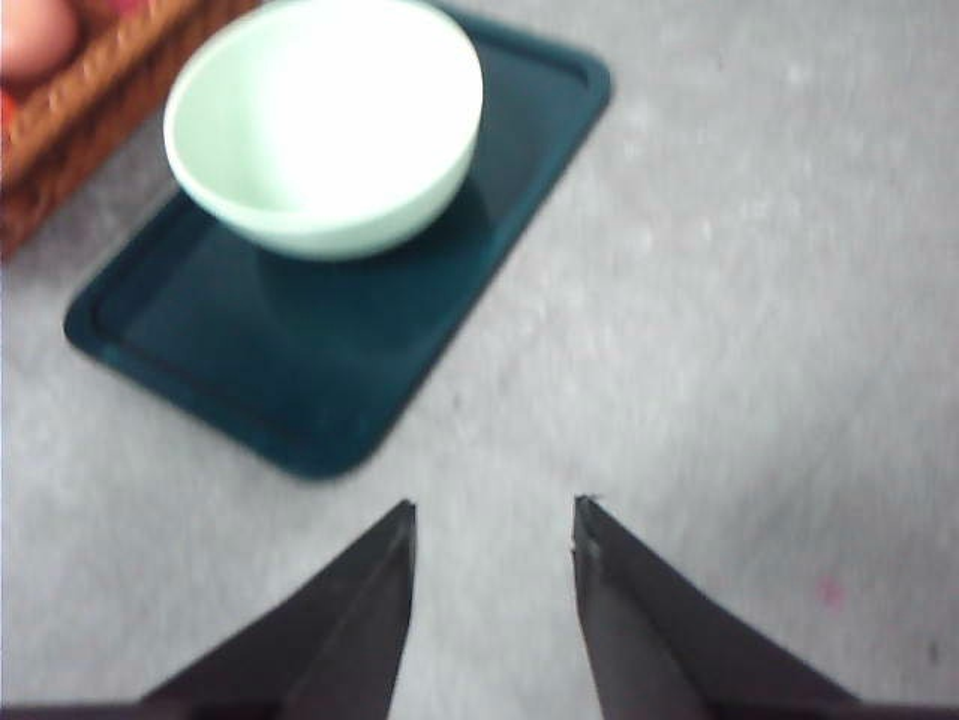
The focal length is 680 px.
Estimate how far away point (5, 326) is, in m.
0.315
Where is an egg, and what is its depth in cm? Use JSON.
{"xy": [41, 30], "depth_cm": 35.2}
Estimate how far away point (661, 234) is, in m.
0.319
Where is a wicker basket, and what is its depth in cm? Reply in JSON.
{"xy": [71, 120], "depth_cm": 29.7}
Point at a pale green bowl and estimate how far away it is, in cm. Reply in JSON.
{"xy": [321, 120], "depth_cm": 33.3}
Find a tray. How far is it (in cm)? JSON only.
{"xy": [301, 359], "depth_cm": 29.5}
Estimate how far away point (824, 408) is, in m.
0.278
